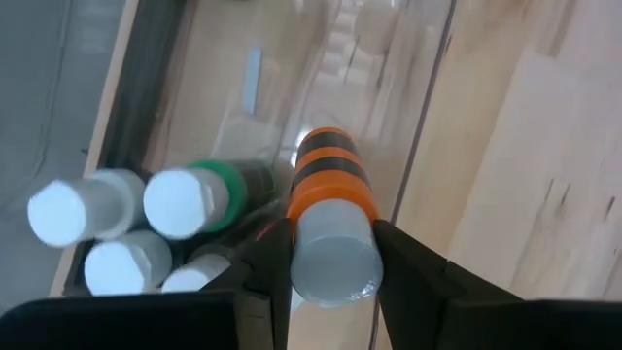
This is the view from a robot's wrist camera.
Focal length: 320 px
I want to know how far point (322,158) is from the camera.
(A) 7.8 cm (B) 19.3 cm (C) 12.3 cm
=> C
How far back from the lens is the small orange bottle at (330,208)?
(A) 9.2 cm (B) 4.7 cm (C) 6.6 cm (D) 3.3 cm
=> A
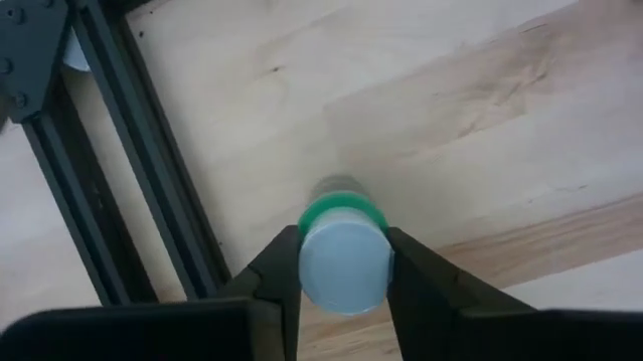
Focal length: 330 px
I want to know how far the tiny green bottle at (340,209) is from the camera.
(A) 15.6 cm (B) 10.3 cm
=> B
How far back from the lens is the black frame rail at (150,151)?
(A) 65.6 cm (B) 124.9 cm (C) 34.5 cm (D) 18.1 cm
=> D
